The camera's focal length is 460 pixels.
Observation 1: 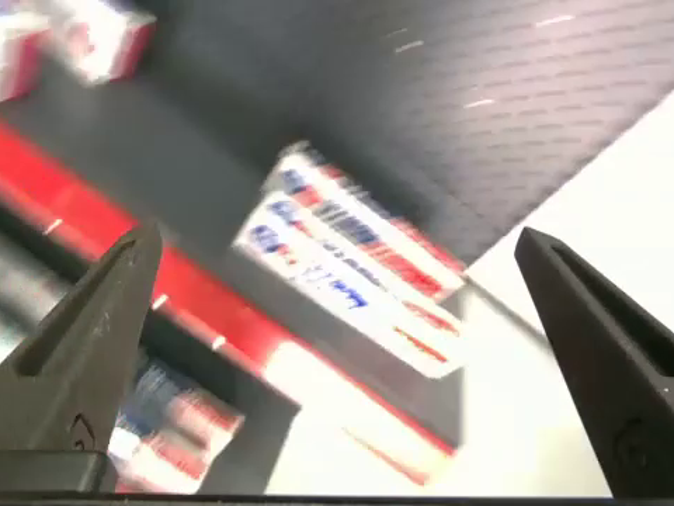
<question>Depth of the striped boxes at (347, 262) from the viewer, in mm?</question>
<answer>Approximately 367 millimetres.</answer>
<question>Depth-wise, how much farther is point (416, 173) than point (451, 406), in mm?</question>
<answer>168 millimetres more distance.</answer>
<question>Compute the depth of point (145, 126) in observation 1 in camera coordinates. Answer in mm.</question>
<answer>403 millimetres or so.</answer>
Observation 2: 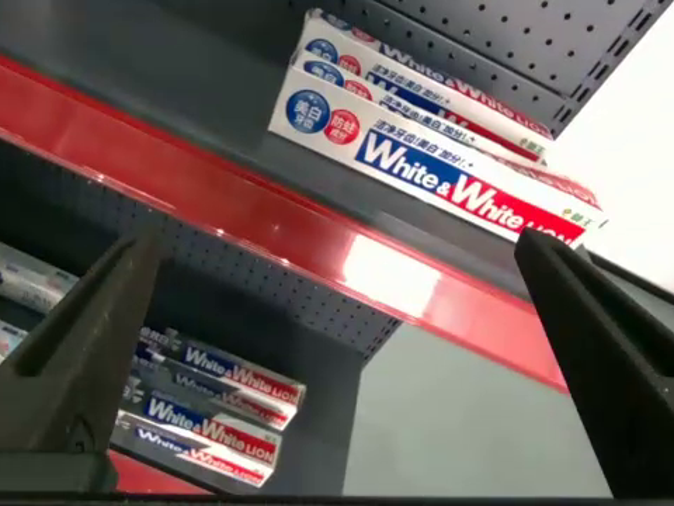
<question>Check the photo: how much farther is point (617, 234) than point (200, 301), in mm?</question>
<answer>Roughly 1702 millimetres.</answer>
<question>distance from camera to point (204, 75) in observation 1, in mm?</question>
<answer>Maybe 509 millimetres.</answer>
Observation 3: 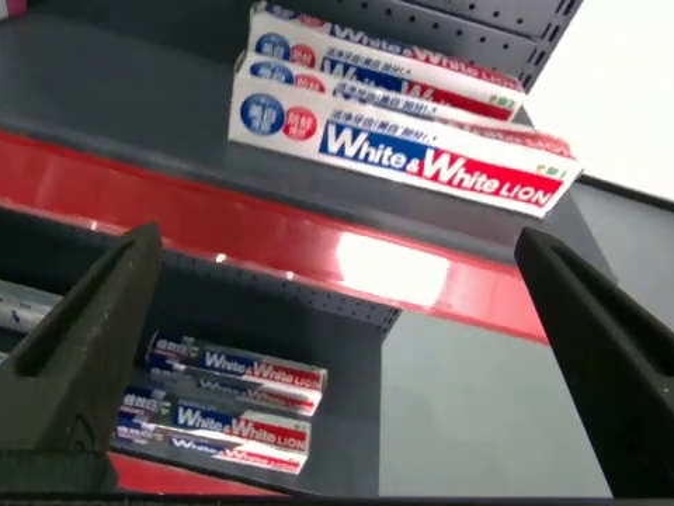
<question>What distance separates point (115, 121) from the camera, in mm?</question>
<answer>Depth: 266 millimetres.</answer>
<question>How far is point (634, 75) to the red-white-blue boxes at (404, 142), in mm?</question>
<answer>Close to 2246 millimetres.</answer>
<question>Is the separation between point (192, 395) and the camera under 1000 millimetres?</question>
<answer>Yes</answer>
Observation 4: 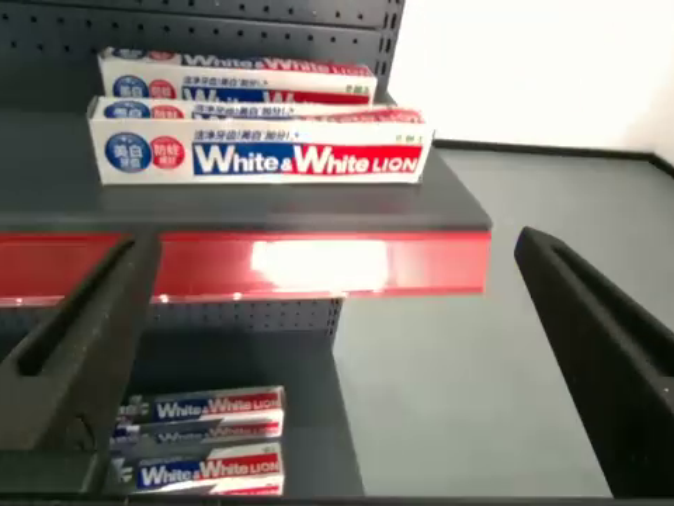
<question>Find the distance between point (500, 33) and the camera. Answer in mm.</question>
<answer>Point (500, 33) sits about 2211 millimetres away.</answer>
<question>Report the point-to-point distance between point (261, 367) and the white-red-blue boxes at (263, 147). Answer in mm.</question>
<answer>Around 460 millimetres.</answer>
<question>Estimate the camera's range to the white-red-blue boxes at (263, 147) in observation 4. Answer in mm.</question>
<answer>I'd estimate 290 millimetres.</answer>
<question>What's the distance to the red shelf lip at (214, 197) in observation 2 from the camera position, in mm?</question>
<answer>Somewhere near 251 millimetres.</answer>
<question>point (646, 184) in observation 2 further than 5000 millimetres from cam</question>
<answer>No</answer>
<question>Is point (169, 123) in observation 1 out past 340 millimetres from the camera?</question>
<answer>Yes</answer>
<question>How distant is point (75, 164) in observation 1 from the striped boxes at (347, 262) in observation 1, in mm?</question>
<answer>Approximately 219 millimetres.</answer>
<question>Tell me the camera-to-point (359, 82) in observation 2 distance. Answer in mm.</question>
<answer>That's 286 millimetres.</answer>
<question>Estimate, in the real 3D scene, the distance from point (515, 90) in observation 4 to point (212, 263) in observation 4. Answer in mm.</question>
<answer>Close to 2527 millimetres.</answer>
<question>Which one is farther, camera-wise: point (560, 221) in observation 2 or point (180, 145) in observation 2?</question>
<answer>Point (560, 221) in observation 2 is further.</answer>
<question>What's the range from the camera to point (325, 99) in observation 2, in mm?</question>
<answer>It's about 269 millimetres away.</answer>
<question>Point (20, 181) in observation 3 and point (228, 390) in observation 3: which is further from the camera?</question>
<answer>Point (228, 390) in observation 3 is the more distant one.</answer>
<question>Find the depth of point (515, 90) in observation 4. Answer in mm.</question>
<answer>Around 2424 millimetres.</answer>
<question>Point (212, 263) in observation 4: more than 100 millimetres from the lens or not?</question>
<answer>Yes</answer>
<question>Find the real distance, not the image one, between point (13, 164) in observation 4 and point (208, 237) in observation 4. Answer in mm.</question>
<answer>Around 149 millimetres.</answer>
